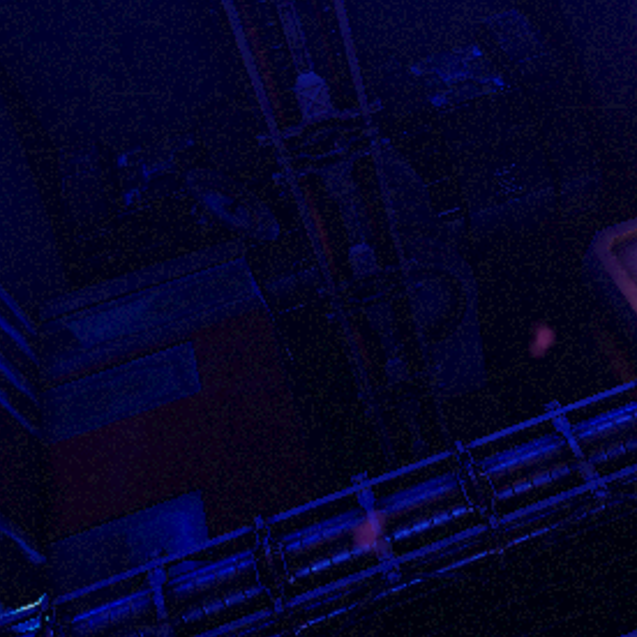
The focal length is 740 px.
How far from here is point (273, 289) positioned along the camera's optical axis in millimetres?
61339

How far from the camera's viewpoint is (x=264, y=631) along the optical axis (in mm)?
16551

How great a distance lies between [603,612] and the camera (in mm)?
31021

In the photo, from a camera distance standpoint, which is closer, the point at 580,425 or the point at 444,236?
the point at 580,425

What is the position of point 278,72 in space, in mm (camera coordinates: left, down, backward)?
(688, -5391, -18107)

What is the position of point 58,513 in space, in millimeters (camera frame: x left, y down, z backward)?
(10247, 8158, -32020)

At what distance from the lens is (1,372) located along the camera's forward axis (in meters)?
34.8

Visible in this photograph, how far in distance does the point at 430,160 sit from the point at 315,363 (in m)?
18.7

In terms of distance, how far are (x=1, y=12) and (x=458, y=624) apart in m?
54.1

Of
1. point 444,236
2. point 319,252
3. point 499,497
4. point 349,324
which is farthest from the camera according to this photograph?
point 444,236

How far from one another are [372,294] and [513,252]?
42.3m

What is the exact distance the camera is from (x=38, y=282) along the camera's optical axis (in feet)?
190

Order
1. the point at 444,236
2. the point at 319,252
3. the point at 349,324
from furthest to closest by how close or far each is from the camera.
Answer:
1. the point at 444,236
2. the point at 349,324
3. the point at 319,252

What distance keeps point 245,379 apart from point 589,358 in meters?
15.8

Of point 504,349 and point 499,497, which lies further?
point 504,349

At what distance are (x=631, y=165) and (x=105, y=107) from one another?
42.7 meters

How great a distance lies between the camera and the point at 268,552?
16.8 m

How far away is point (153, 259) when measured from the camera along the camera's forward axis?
61.6m

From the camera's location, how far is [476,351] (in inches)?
1784

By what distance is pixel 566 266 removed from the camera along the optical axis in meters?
59.8

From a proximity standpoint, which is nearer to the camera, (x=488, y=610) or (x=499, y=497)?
(x=499, y=497)

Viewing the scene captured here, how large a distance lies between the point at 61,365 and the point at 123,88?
117 ft

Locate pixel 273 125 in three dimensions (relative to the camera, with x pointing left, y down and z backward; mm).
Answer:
(824, -4292, -18330)
